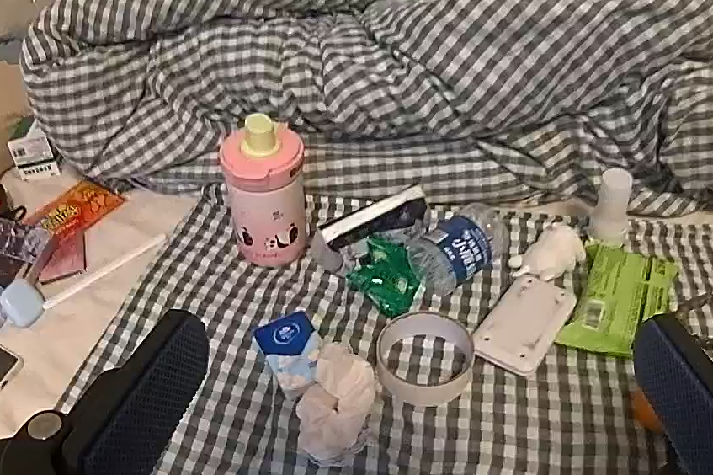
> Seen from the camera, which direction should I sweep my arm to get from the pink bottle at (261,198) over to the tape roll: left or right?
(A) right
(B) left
(A)
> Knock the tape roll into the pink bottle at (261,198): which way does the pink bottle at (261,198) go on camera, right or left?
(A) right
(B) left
(B)
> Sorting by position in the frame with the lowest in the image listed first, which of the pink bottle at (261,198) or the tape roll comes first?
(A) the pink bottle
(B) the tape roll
(B)
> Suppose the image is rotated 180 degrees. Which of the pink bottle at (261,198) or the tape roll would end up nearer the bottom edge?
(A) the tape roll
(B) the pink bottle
(B)
